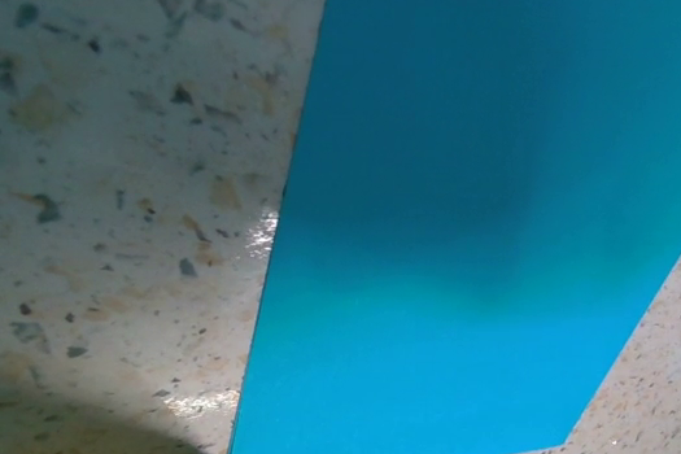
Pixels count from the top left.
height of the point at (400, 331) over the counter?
It's 0.0 cm up.

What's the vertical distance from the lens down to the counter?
The camera is at 6.4 cm.

